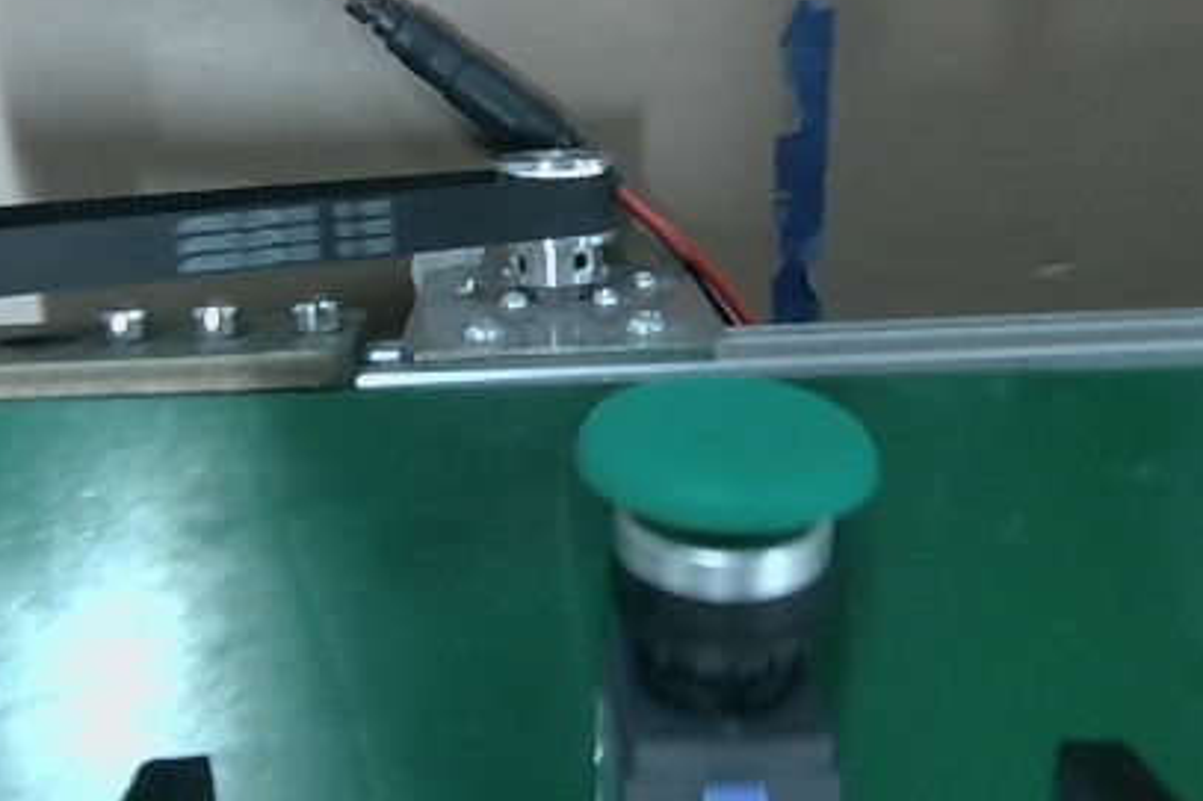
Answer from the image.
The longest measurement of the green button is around 4 cm.
